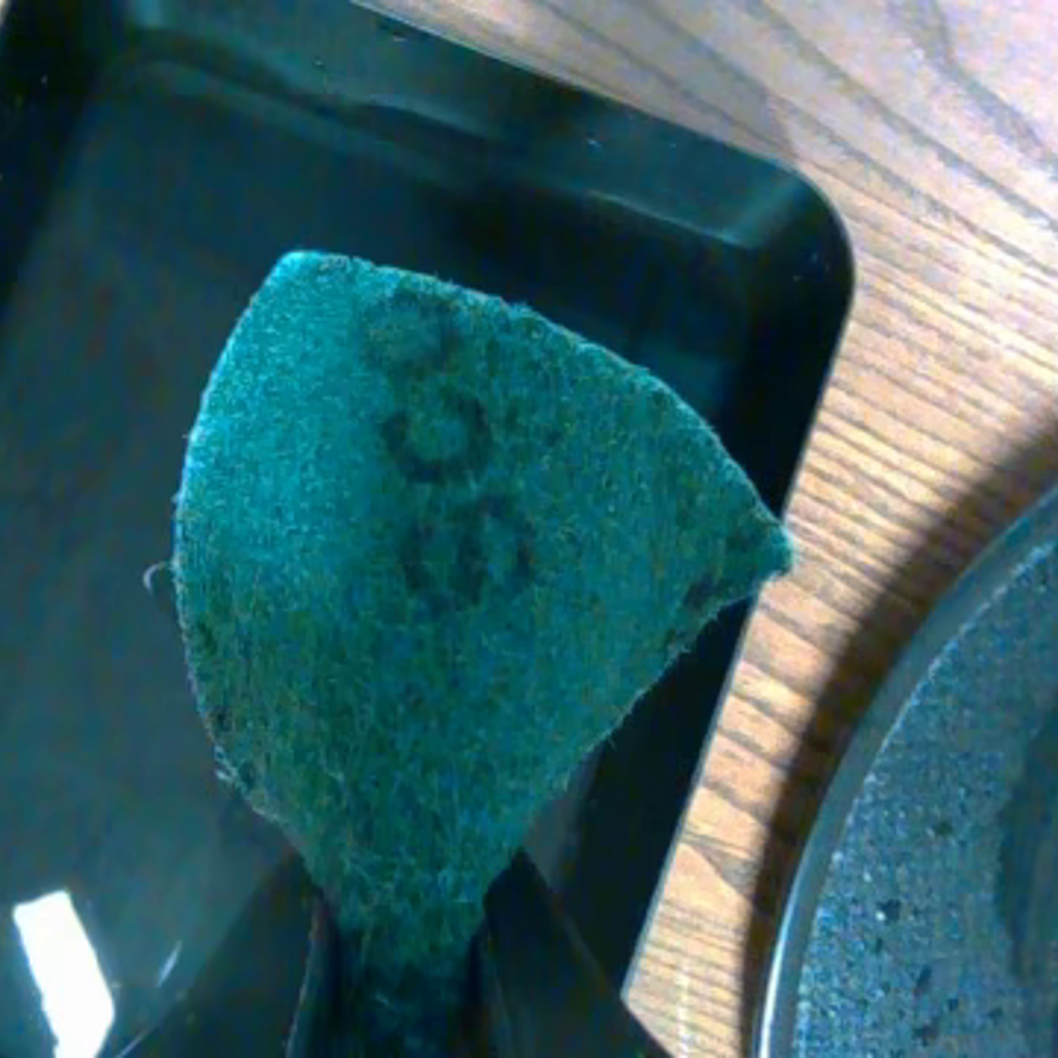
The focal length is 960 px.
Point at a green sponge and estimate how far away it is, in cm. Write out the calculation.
Pixel: (474, 524)
Edge pixels: (250, 801), (584, 343)
Apparent size = √((584 − 250)² + (801 − 343)²) = 567 px
Physical size ≈ 4.8 cm
Depth = focal length × physical size ÷ apparent size = 960 × 4.8 ÷ 567 = 8.1 cm
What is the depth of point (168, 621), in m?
0.229
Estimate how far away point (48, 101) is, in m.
0.215
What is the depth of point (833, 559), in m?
0.246
